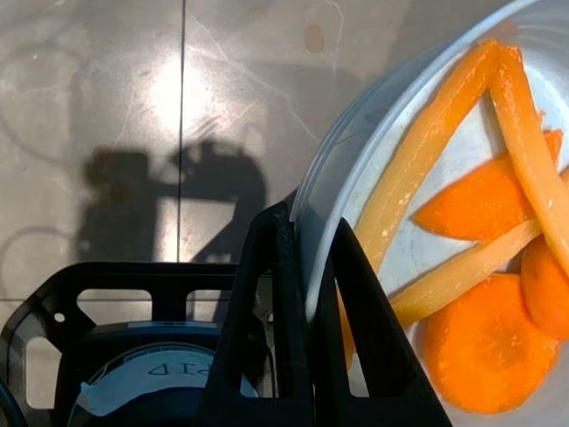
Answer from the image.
Question: Tell me the distance between the spot at pixel (35, 259) and the spot at pixel (68, 95). [centimetres] A rough figure will do. Write numbers in words.
Answer: Twenty-two centimetres

Question: Is the spot at pixel (275, 86) less than 100 centimetres away from where the picture was taken? Write 1 for yes and 0 for no.
Answer: 1

Question: Any idea how far the spot at pixel (275, 86) is from the spot at pixel (226, 208) in centimetres? A rough figure will do. Write numbers in words.
Answer: Seventeen centimetres

Question: Quick one: depth of the spot at pixel (117, 10) in centimetres? A rough figure will do. Write numbers in words.
Answer: Seventy-one centimetres

